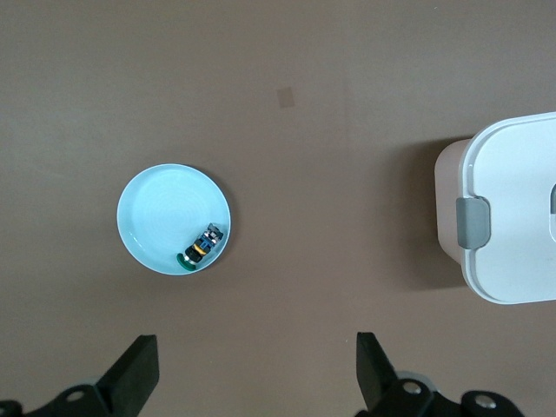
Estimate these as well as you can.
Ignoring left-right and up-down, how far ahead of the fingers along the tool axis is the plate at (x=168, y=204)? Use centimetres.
40.0 centimetres

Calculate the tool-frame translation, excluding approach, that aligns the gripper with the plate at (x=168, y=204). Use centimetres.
left by 17.6 centimetres; up by 4.0 centimetres

